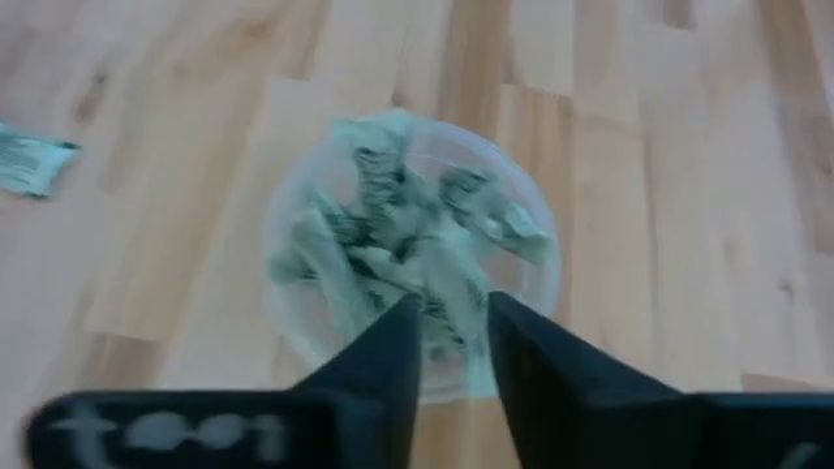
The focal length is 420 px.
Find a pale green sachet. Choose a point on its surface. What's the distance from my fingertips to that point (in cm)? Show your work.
Where the fingertips would meet: pixel (459, 313), depth: about 11.0 cm
Pale green sachet: pixel (35, 156), depth: about 19.3 cm
Ahead = object depth - fingertip depth = 19.3 - 11.0 = 8.3 cm
Right of the fingertips: about -18.8 cm
Down from the fingertips: about -5.7 cm
Distance = sqrt(ahead^2 + right^2 + down^2) = sqrt(8.3^2 + (-18.8)^2 + (-5.7)^2) = 21.3 cm
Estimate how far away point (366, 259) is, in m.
0.140
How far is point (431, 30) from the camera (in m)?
0.258
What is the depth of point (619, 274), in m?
0.215
